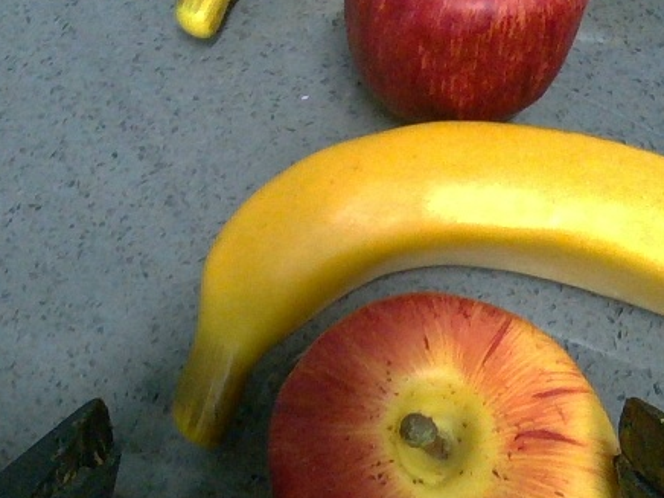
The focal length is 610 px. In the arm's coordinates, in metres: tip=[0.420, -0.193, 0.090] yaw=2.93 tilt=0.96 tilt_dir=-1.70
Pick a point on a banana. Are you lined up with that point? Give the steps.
Banana: pixel (660, 233)
Going straight down, the gripper lands at: (353, 420)
Error right in the image ≈ 0.075 m
Error up in the image ≈ 0.050 m
Image right, in the arm's axes = (cos(yaw), sin(yaw)) = (cos(2.93), sin(2.93)) = (-0.978, 0.210)
Image up, in the arm's axes = (-sin(yaw), cos(yaw)) = (-0.210, -0.978)
Move = error right · image right + error up · image up = 0.075 · (-0.978, 0.210) + 0.050 · (-0.210, -0.978) = (-0.084, -0.033) m
Goal = tip + move = (0.420, -0.193) + (-0.084, -0.033) = (0.336, -0.226) m
Distance to move = √((-0.084)² + (-0.033)²) = 0.090 m
Lined up (within 0.02 m)? 0.090 ≥ 0.02, so no
